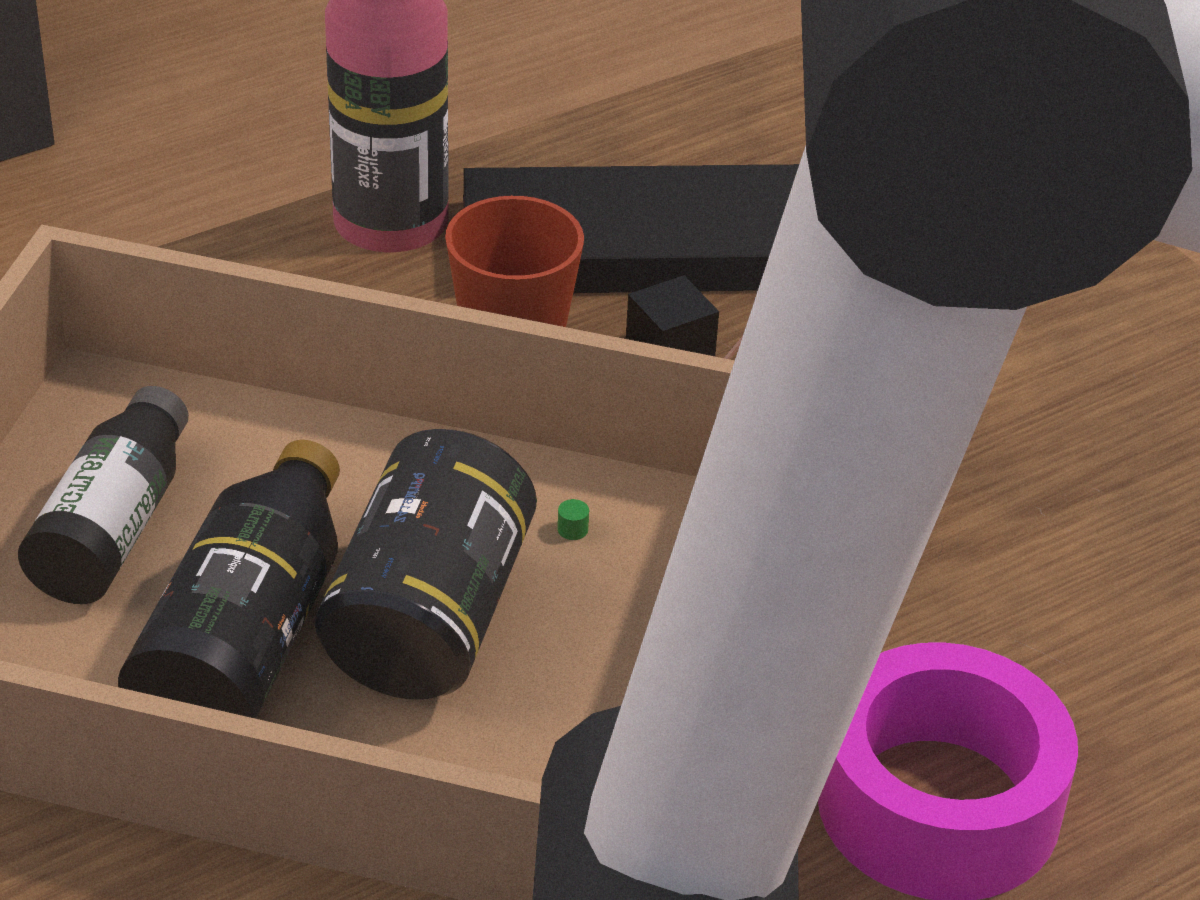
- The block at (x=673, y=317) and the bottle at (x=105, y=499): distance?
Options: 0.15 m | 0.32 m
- 0.32 m
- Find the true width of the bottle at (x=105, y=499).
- 0.05 m.
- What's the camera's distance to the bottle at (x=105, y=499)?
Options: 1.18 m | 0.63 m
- 1.18 m
